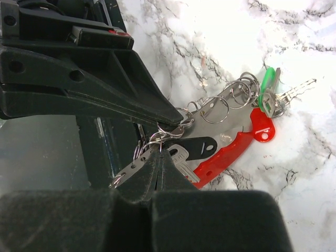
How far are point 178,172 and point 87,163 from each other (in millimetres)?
292

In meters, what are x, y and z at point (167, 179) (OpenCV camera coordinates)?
(-0.001, 0.023, 0.090)

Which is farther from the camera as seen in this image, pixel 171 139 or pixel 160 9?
pixel 160 9

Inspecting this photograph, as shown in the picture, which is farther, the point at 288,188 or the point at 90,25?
the point at 288,188

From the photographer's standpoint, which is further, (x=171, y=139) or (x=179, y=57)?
(x=179, y=57)

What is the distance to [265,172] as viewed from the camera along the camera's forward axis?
20.2 centimetres

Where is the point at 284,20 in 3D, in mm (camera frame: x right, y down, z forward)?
(114, -105, 202)

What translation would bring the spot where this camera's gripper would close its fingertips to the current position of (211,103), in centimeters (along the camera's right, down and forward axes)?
(4.0, -3.9, 1.8)

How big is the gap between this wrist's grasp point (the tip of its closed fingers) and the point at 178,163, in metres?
0.025

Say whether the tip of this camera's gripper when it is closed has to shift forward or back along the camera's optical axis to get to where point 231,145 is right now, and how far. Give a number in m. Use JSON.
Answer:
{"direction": "forward", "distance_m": 0.048}

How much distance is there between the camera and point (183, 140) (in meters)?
0.167

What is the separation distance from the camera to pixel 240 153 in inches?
8.06

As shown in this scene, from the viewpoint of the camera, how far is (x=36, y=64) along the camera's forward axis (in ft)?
0.404

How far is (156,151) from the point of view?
0.141 metres

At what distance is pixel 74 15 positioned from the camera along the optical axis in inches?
13.90

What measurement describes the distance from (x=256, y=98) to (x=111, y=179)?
24.0 cm

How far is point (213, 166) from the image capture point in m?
0.200

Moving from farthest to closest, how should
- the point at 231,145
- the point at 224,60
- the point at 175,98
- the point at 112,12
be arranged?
the point at 112,12, the point at 175,98, the point at 224,60, the point at 231,145

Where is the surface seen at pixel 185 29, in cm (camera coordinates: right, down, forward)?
(2.0, -12.6, 26.5)

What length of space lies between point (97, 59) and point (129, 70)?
0.029 meters

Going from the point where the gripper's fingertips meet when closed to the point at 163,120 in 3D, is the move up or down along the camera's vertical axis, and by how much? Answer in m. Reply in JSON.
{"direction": "up", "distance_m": 0.025}

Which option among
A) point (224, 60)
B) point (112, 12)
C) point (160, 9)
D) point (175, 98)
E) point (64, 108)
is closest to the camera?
point (64, 108)

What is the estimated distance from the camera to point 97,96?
14.5 centimetres

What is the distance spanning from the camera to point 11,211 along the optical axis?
0.032 meters

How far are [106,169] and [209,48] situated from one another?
0.231 meters

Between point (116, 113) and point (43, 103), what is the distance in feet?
0.162

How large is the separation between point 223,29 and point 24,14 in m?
0.193
